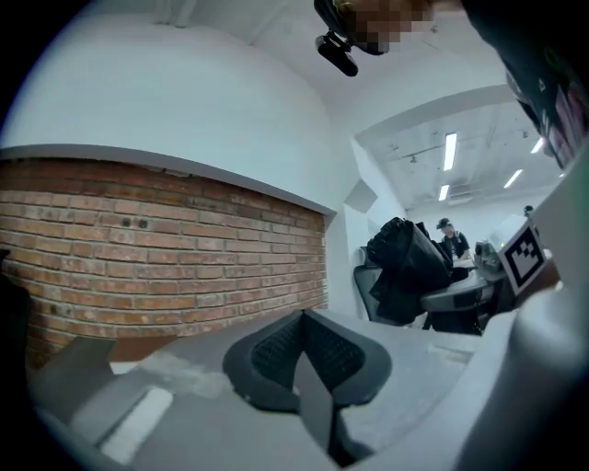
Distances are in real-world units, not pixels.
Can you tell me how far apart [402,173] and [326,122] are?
261.3 cm

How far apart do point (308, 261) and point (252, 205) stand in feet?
1.631

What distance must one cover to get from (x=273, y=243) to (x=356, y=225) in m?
0.685

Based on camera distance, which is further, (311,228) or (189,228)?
(311,228)

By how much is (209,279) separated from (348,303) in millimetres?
865

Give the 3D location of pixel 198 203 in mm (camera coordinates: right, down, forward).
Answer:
(-425, -149, 508)

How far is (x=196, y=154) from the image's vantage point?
15.58 inches

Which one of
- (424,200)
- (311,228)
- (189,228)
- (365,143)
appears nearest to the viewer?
(189,228)

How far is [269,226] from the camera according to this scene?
2.421 feet

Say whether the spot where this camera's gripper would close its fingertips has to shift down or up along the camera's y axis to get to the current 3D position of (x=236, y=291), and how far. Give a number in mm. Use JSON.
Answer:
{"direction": "down", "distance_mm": 185}

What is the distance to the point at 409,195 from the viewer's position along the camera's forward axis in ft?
10.596

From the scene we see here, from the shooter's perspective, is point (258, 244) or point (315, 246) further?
point (315, 246)

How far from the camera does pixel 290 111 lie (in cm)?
77.4

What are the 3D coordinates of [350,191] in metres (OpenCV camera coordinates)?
(0.380, -0.342, 0.943)

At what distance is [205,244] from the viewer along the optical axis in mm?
515

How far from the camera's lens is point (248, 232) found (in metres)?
0.657

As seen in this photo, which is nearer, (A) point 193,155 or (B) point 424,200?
(A) point 193,155

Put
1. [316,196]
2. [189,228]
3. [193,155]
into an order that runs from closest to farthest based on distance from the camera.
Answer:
[193,155]
[189,228]
[316,196]

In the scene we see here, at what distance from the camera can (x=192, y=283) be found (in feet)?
1.505

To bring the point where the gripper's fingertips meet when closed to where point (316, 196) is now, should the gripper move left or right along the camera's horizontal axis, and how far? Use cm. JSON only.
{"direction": "right", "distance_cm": 10.5}

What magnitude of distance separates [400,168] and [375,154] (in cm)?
80.8

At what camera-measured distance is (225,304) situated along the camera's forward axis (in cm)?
53.0

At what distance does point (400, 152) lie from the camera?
6.632ft

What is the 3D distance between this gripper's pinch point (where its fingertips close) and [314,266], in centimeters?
84.4

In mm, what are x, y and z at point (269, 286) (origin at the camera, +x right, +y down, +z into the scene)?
(-149, 250, 689)

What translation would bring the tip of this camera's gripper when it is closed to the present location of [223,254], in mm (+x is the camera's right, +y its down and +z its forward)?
(-335, 16, 451)

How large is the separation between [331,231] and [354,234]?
18.1cm
